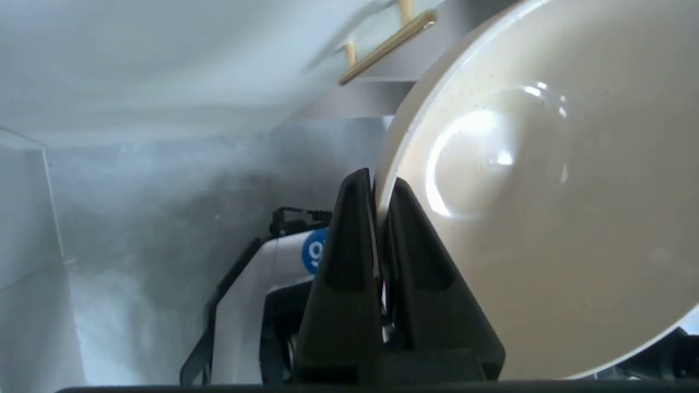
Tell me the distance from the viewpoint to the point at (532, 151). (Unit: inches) 6.9
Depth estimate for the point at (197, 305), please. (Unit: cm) 83.8
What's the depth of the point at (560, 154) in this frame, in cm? 17.5
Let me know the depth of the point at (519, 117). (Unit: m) 0.167
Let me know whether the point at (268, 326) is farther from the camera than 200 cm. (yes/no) no
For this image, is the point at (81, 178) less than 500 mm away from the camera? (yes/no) no
